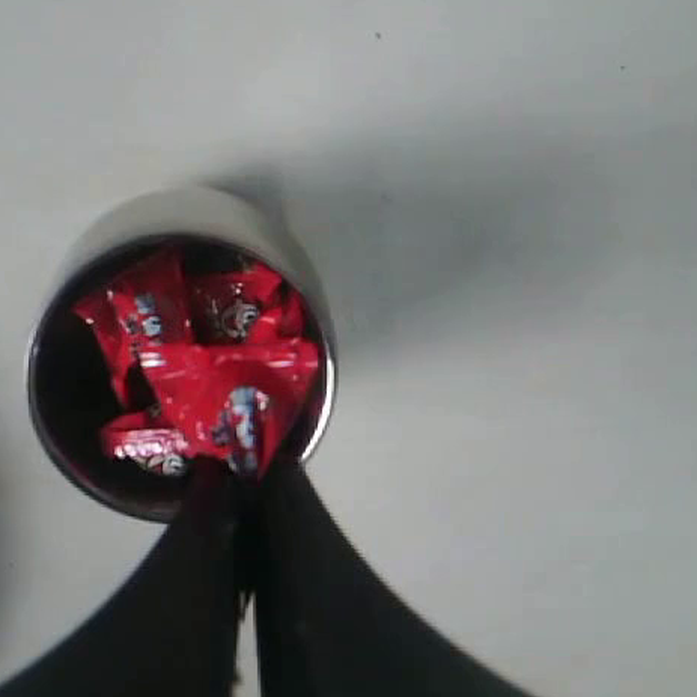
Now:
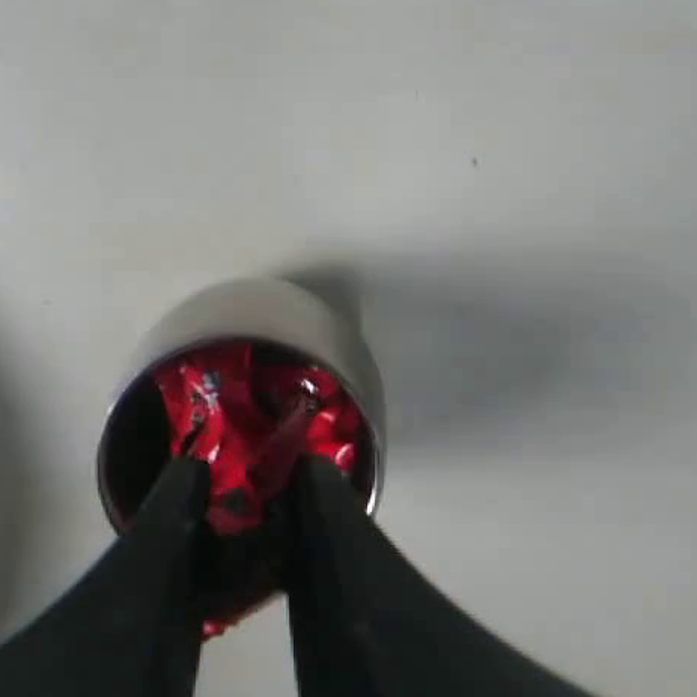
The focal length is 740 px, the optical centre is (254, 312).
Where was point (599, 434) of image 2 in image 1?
[539, 301]
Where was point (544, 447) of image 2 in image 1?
[488, 324]
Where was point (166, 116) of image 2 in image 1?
[41, 30]
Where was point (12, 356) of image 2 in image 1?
out of view
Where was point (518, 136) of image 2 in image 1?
[419, 2]
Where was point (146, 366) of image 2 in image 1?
[65, 288]
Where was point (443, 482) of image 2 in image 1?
[394, 377]
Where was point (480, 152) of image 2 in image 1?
[383, 25]
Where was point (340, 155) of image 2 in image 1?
[239, 48]
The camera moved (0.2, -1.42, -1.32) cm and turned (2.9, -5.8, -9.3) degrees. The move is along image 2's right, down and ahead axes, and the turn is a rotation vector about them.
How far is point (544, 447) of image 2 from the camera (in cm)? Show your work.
Match in image 1: (488, 324)
Lens distortion: small
Without the rotation = (488, 324) rotated by (-2.9, 5.8, 9.3) degrees = (566, 408)
Parallax in y = 408 − 447 = -39 px
Pixels from centre = 408 − 312 = 96 px
Depth = (focal length × move down − pixels from centre × move ahead) / parallax = (740 × (-1.42) − 96 × (-1.32)) / (-39) = (-1050.8 − (-126.72)) / (-39) = -924.08 / (-39) = 23.7 cm
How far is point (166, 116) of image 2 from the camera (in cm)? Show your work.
Match in image 1: (41, 30)
Lens distortion: small
Without the rotation = (41, 30) rotated by (-2.9, 5.8, 9.3) degrees = (166, 54)
Parallax in y = 54 − 116 = -62 px
Pixels from centre = 54 − 312 = -258 px
Depth = (focal length × move down − pixels from centre × move ahead) / parallax = (740 × (-1.42) − (-258) × (-1.32)) / (-62) = (-1050.8 − 340.56) / (-62) = -1391.36 / (-62) = 22.4 cm
